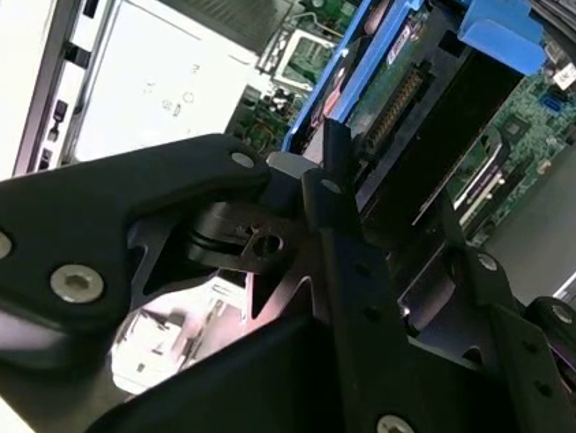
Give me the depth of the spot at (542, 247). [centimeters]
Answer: 40.8 centimeters
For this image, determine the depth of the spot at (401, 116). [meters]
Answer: 0.130 meters
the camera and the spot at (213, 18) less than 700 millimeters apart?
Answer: yes
